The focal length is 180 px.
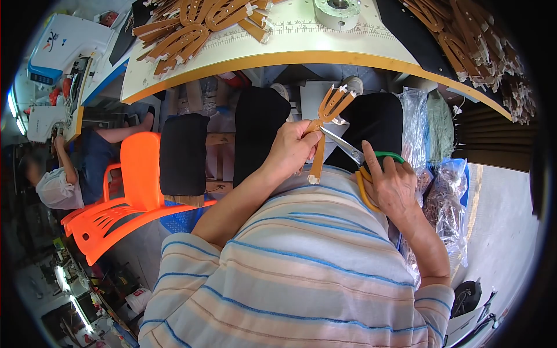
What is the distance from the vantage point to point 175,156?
1.952 ft

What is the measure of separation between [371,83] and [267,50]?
882mm

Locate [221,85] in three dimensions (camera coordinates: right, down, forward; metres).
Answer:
(-0.296, -0.532, 0.930)

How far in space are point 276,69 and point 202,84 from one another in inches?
19.83

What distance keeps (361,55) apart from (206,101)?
3.472 ft

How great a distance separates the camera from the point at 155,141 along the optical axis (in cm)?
64.5

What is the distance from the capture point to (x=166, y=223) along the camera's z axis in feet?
3.699

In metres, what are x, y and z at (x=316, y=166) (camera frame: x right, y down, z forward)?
(0.070, -0.015, 0.279)

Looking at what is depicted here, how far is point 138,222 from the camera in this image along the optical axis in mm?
541

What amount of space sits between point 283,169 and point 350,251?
0.470ft

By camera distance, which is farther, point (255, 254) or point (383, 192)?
point (383, 192)

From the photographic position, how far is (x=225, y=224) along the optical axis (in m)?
0.269

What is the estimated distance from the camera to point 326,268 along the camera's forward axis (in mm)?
168

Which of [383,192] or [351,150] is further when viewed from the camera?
[351,150]

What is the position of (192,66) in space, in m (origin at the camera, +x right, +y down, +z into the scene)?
(-0.127, -0.175, 0.227)

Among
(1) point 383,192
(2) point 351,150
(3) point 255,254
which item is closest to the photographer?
(3) point 255,254

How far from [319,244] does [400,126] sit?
0.385 m

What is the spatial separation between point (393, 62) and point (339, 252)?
258 millimetres

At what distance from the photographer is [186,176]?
0.598 m

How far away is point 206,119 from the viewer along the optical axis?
59.9 centimetres

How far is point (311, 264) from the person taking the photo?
16.9 centimetres

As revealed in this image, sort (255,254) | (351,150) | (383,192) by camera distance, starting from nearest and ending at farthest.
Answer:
(255,254), (383,192), (351,150)

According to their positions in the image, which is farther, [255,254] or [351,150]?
[351,150]
